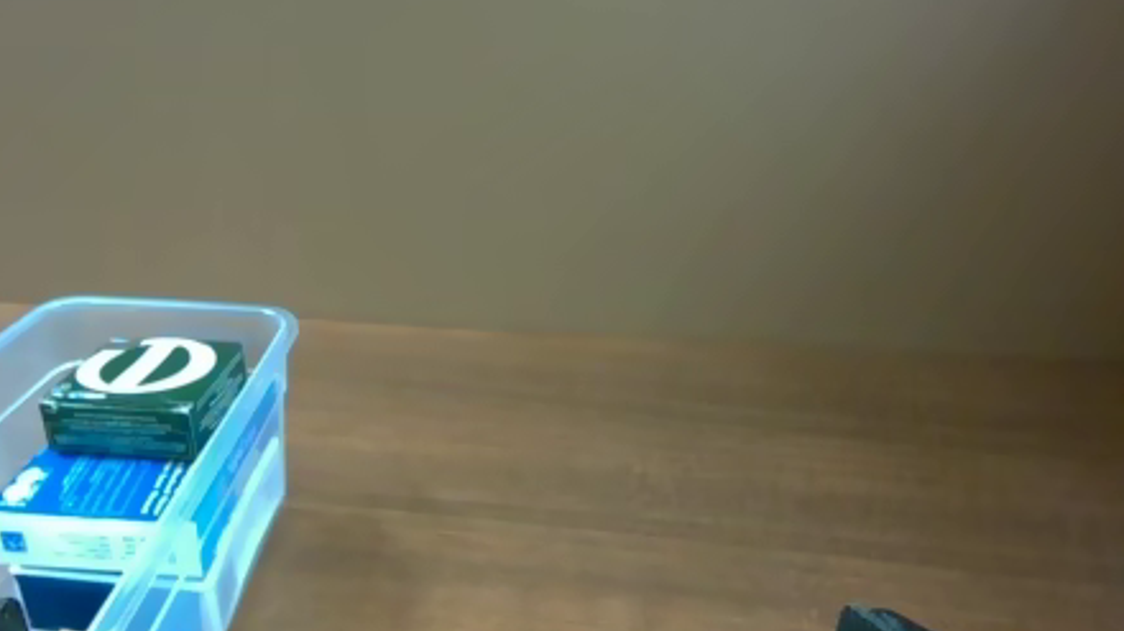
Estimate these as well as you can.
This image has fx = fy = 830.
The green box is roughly 7.2 centimetres across.
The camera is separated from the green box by 32.0 centimetres.
